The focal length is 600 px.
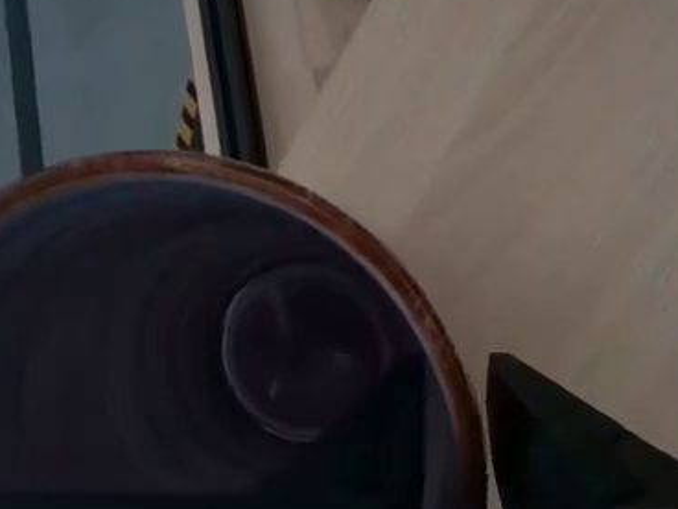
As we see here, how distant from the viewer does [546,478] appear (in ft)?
0.233

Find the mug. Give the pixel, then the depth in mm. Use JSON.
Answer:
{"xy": [153, 406], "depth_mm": 151}

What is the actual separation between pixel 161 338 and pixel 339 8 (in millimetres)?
273

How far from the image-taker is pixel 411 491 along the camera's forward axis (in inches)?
2.75

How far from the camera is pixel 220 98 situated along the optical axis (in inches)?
14.55

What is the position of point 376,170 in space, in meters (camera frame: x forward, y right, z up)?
(0.184, 0.012, 0.026)

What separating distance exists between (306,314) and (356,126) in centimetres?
6.3

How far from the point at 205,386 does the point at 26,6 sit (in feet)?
6.495

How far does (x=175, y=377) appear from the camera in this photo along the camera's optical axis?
0.512 feet

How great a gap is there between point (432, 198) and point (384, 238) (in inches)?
0.74

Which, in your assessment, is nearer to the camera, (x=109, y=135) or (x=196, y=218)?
(x=196, y=218)

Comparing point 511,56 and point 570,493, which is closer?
point 570,493

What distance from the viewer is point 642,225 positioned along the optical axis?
152 millimetres

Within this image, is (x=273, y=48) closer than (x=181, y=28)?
Yes

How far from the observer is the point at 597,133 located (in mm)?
159

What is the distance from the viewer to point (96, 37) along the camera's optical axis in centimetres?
169.5

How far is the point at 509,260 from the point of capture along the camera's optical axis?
6.52 inches

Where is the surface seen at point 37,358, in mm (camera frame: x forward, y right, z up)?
(128, -60, -21)
